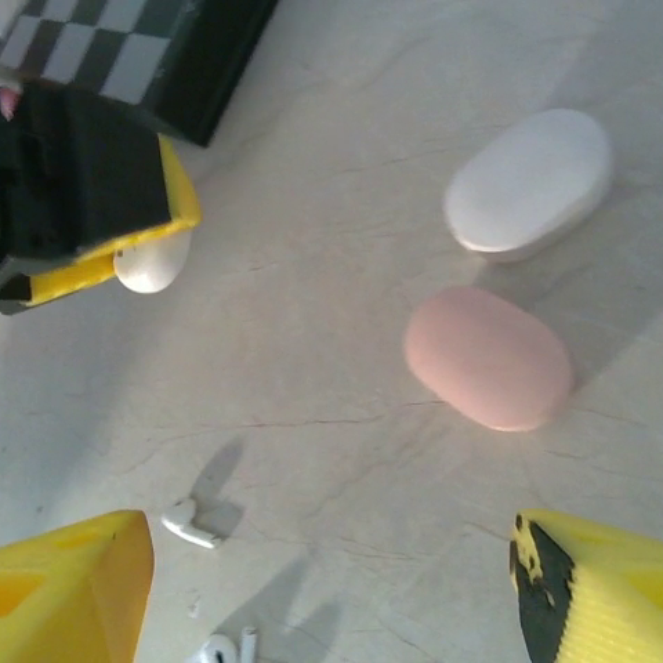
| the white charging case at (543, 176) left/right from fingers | right by 7 centimetres |
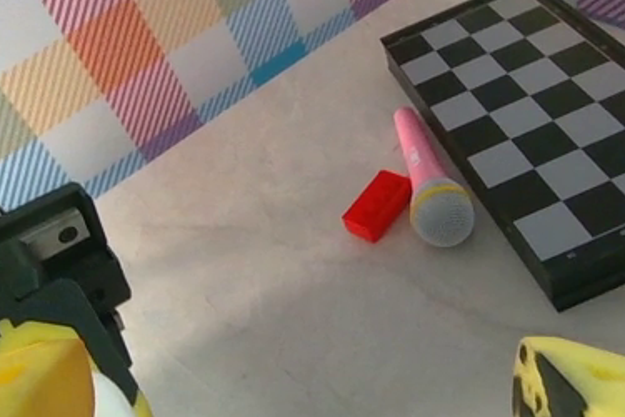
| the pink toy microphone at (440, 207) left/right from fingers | right by 12 centimetres |
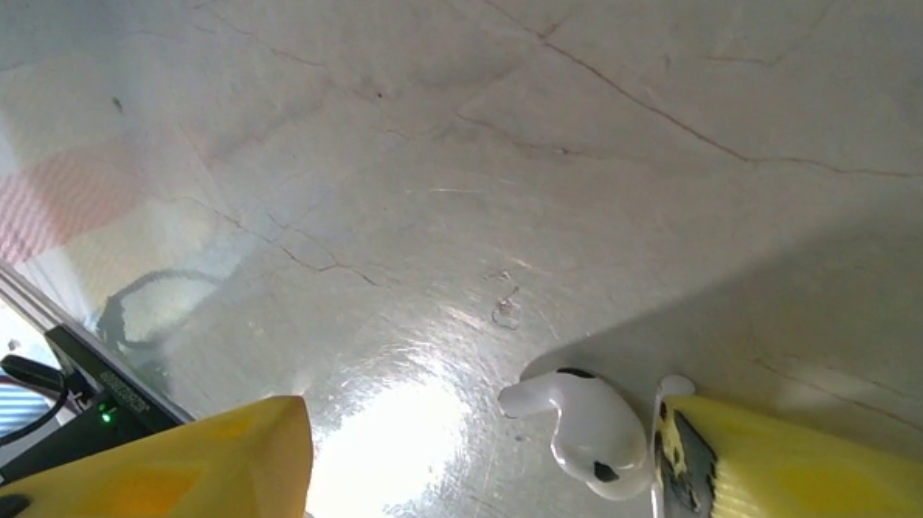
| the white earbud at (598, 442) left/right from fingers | right by 2 centimetres |
